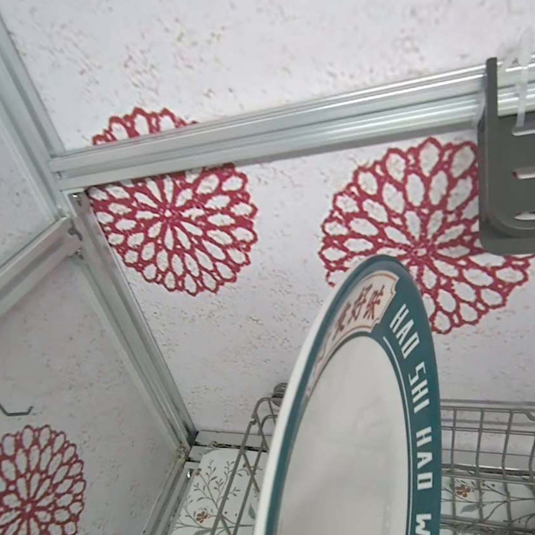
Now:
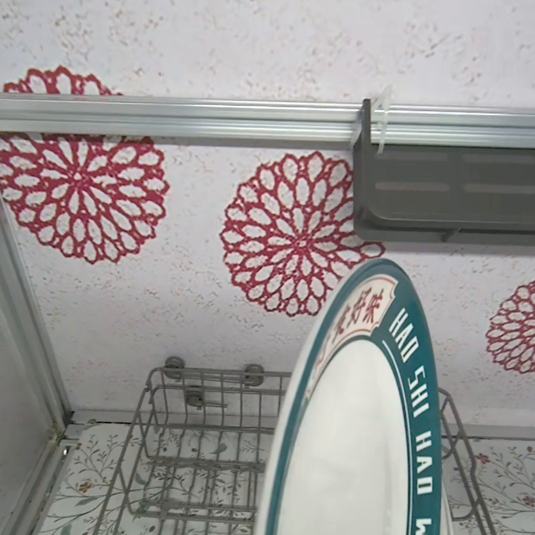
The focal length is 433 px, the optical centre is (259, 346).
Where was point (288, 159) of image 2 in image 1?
[391, 155]
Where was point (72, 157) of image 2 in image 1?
[160, 195]
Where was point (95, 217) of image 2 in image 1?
[189, 250]
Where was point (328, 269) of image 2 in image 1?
[459, 278]
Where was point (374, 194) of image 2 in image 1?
[503, 191]
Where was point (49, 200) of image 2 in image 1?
[147, 239]
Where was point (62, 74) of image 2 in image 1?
[138, 115]
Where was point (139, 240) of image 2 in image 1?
[235, 268]
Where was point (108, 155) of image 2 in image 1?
[193, 187]
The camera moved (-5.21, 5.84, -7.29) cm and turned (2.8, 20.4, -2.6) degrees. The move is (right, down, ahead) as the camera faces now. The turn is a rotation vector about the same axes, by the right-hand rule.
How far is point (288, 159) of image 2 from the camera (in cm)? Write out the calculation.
In image 1: (391, 155)
Lens distortion: small, but non-square pixels can throw off triangulation
Depth by eye ≈ 48.9 cm
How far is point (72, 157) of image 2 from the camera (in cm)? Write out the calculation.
In image 1: (160, 195)
Lens distortion: small, but non-square pixels can throw off triangulation
Depth by eye ≈ 49.5 cm
